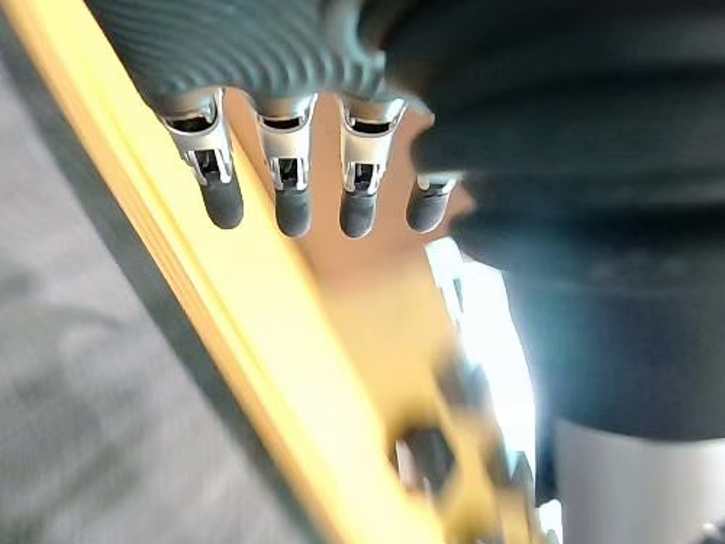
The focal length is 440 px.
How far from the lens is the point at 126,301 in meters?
0.59

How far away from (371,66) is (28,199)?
1.998ft

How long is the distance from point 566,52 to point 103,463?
0.64 m

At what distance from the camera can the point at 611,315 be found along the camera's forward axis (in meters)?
0.06

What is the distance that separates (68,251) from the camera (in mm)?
547

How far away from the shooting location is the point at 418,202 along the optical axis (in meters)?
0.15

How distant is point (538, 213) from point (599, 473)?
0.214 ft

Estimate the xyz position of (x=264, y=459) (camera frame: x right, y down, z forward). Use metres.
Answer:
(-0.165, 0.316, 0.705)

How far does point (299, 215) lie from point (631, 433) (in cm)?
13.6

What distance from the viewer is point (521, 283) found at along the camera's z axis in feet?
0.22

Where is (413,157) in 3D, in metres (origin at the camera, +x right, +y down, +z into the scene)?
(0.009, -0.020, 0.081)

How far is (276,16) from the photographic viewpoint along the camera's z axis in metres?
0.07

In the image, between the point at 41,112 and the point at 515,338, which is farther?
the point at 41,112

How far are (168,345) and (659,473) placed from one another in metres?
0.64

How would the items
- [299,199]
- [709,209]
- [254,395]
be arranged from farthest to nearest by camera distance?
[254,395] → [299,199] → [709,209]

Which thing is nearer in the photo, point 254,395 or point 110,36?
point 110,36

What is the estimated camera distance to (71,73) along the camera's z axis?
422 mm

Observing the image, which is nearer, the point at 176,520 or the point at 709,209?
the point at 709,209

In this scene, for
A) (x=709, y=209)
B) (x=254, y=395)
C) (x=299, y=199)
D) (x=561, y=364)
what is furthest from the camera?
(x=254, y=395)

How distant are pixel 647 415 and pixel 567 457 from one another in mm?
26

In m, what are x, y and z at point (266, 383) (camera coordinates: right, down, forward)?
(-0.116, 0.135, 0.508)

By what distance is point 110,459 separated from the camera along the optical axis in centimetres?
52.8

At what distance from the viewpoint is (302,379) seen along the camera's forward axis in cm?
54.3
